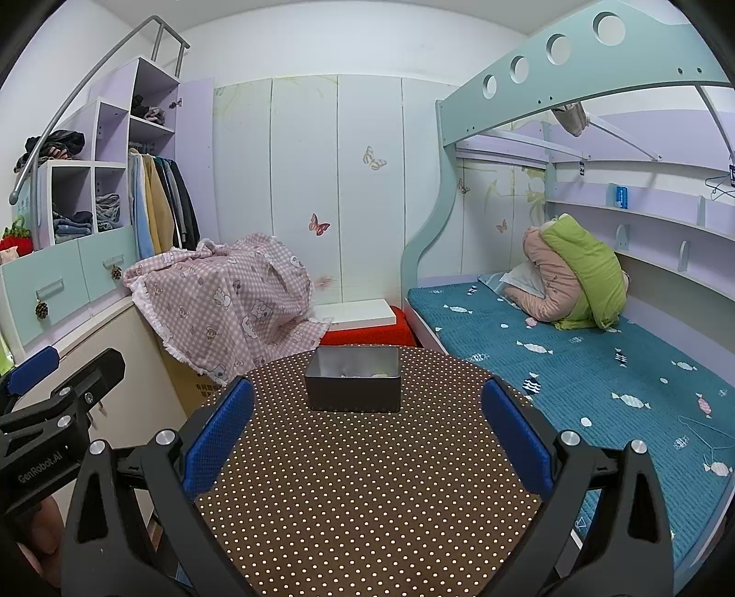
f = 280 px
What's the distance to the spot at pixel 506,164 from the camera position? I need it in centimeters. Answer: Approximately 161 centimeters
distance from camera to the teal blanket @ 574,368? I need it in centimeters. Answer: Approximately 86 centimeters
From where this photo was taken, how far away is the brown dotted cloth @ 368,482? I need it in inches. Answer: Approximately 11 inches
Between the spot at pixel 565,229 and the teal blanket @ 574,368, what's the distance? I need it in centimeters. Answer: Approximately 74 centimeters
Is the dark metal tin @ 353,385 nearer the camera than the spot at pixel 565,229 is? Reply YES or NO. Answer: YES
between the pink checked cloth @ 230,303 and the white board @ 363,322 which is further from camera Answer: The white board
